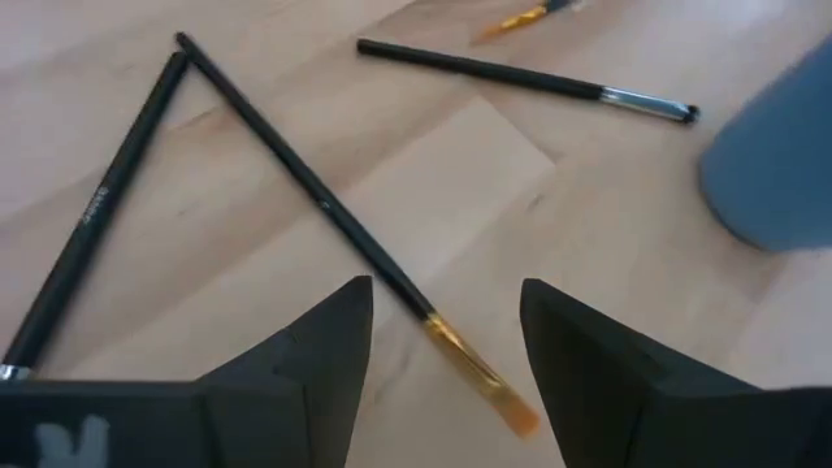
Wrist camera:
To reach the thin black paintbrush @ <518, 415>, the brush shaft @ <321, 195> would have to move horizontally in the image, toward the right.
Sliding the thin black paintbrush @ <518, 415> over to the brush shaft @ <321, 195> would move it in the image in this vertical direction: up.
